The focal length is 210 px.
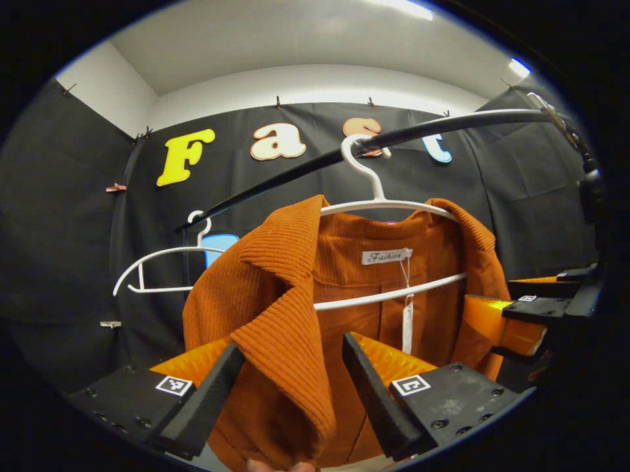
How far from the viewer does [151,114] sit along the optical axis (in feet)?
4.067

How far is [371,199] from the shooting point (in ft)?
2.567

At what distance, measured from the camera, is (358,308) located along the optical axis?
0.182 metres

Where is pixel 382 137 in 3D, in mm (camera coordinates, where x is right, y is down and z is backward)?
(74, -116, -191)

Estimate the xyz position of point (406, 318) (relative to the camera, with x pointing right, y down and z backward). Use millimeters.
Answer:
(94, 92, -181)

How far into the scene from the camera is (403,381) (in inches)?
2.51

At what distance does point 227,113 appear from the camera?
0.883m

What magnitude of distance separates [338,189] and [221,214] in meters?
0.463

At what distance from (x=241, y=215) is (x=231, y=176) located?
204 mm

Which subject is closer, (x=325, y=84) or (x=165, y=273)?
(x=165, y=273)

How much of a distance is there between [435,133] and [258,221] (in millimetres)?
673

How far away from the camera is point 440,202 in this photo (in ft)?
0.679

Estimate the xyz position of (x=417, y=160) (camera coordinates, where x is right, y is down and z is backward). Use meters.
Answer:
(0.472, -0.387, -0.815)

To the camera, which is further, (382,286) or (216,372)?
(382,286)

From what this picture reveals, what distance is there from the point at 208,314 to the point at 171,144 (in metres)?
1.109

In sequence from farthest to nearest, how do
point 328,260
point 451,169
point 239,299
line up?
point 451,169 → point 328,260 → point 239,299

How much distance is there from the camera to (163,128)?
2.745ft

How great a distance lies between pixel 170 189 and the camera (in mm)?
735

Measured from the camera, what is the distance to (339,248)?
0.177 meters

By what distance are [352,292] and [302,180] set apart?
690 mm

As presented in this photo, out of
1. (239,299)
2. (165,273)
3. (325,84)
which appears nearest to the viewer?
(239,299)

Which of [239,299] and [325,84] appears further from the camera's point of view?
[325,84]

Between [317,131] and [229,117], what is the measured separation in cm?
48.6
